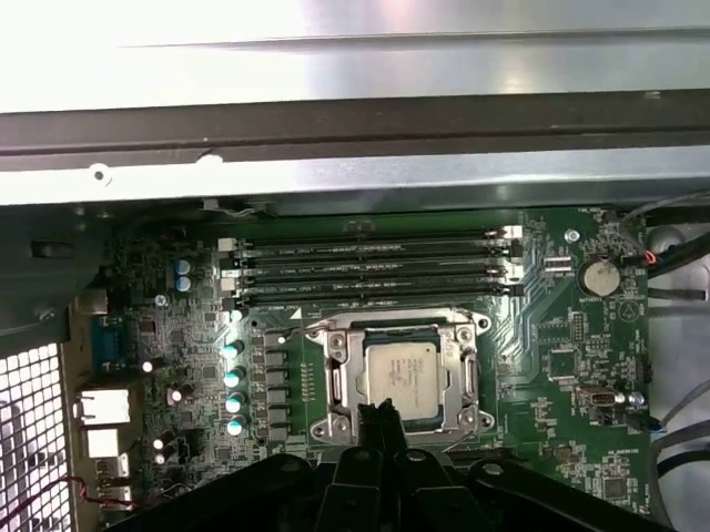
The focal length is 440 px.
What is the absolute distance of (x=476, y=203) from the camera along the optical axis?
22.3 cm

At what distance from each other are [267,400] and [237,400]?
1.6cm

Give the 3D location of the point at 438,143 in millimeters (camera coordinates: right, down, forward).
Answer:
(18, -27, 91)

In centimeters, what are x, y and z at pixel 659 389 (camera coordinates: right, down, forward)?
(18.7, 7.0, 26.5)

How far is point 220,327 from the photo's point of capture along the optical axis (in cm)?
24.1

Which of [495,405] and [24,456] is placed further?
[495,405]

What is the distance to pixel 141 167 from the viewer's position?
3.55 inches

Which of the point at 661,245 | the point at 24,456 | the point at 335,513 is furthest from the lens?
the point at 661,245

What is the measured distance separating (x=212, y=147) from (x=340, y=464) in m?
0.08

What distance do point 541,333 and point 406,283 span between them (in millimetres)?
82

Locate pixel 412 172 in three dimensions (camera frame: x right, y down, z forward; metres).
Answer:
(0.012, -0.021, 0.092)

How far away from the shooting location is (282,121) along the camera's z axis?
89 mm

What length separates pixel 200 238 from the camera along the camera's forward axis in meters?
0.24

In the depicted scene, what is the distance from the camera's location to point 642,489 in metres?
0.25

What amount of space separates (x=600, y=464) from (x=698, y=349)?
0.09m

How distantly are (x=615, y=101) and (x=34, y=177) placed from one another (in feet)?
0.40

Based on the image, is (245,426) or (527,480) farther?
(245,426)

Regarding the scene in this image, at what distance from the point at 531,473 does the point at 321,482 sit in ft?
0.17

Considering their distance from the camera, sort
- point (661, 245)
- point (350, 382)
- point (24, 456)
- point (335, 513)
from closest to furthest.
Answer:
point (335, 513) → point (24, 456) → point (350, 382) → point (661, 245)

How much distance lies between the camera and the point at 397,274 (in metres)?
0.24

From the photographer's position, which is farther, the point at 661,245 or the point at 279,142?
the point at 661,245

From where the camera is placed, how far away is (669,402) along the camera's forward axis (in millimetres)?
265

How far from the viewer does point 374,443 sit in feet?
0.43
